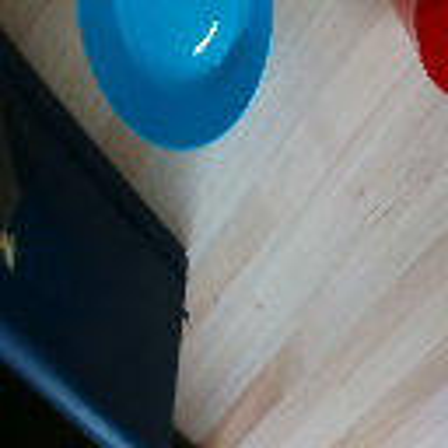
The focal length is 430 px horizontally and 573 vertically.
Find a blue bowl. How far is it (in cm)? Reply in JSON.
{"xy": [176, 68], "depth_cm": 30.4}
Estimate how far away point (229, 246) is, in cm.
35.8
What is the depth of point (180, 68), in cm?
30.4
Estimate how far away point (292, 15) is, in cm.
29.7
